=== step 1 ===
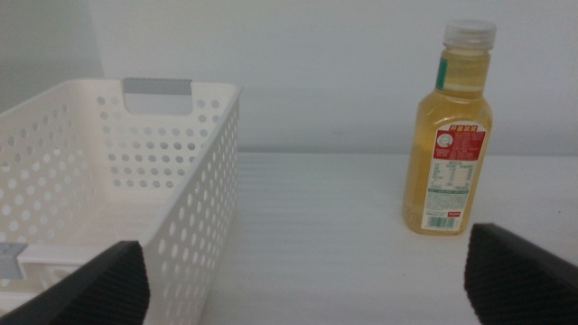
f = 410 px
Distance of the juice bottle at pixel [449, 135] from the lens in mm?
356 millimeters
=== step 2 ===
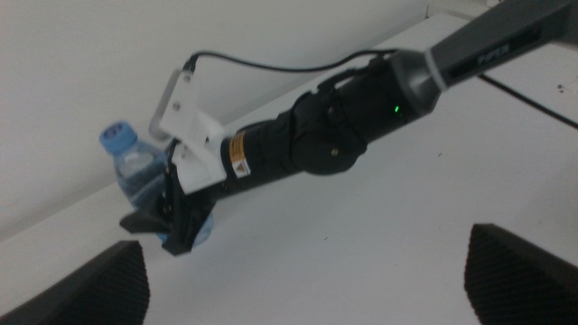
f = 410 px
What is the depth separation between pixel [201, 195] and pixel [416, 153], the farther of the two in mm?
190 millimeters
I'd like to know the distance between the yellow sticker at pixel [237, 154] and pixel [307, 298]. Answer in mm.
190 millimeters
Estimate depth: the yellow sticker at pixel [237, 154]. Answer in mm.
379 millimeters
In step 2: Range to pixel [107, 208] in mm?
577 millimeters
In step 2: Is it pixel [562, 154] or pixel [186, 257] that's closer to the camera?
pixel [186, 257]
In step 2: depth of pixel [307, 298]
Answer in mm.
458 millimeters
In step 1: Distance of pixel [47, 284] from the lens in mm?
202 millimeters
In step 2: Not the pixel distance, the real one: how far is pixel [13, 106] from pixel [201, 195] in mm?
299 millimeters
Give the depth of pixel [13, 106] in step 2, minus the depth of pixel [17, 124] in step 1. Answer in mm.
194 millimeters
